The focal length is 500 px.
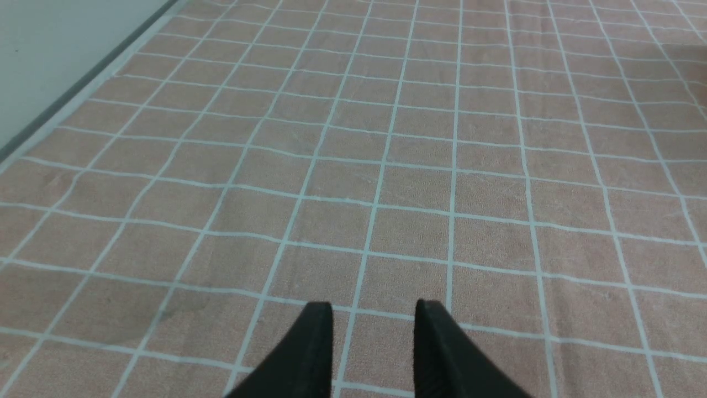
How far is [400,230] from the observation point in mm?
291

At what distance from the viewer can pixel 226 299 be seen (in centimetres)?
25.5

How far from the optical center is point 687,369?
22.9 centimetres

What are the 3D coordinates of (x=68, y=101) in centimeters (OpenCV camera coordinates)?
(-22.7, -8.2, 39.5)

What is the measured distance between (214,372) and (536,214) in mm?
201

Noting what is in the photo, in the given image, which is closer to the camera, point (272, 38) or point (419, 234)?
point (419, 234)

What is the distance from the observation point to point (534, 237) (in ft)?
0.945

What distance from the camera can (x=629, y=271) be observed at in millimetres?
270

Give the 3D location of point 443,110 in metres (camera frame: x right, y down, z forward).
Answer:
(0.066, -0.072, 0.383)

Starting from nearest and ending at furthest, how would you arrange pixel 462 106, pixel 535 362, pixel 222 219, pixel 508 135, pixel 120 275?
pixel 535 362, pixel 120 275, pixel 222 219, pixel 508 135, pixel 462 106

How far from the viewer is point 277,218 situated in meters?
0.297

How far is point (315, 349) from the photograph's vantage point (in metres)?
0.091

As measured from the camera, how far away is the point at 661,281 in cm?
26.5

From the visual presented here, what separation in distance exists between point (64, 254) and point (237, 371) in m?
0.126

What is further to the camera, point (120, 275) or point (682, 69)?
point (682, 69)

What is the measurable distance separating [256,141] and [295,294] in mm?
137

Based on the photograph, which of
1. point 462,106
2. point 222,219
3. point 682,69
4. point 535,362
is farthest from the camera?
point 682,69

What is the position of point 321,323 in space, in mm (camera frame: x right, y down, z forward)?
(-7, 24, 101)

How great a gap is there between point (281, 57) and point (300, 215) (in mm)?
200

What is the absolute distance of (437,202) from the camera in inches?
12.16

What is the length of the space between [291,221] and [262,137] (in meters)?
0.088

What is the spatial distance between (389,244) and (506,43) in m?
0.274
